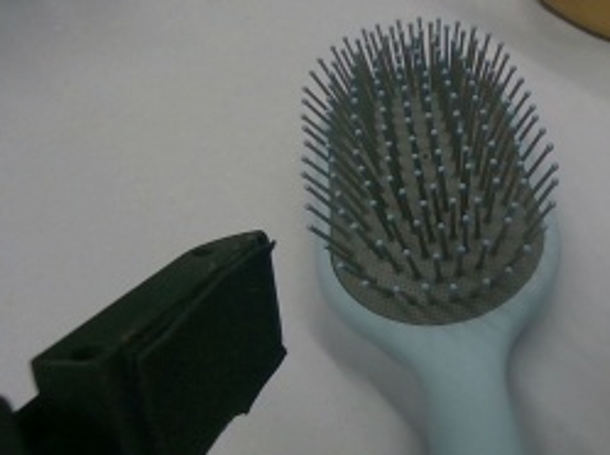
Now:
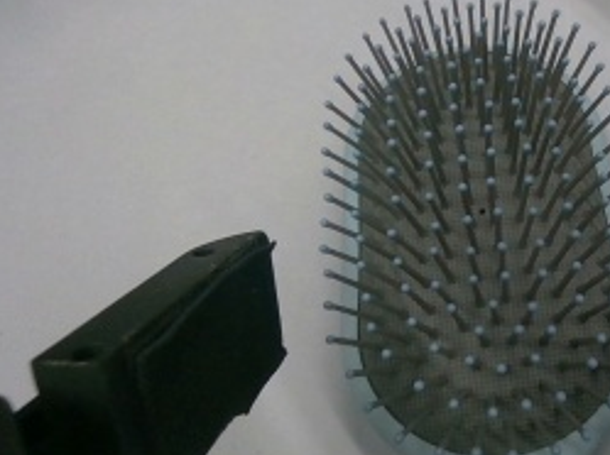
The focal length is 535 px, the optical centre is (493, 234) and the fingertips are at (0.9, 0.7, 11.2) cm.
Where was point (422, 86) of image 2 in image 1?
[381, 89]
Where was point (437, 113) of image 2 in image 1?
[390, 110]
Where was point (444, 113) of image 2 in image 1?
[396, 110]
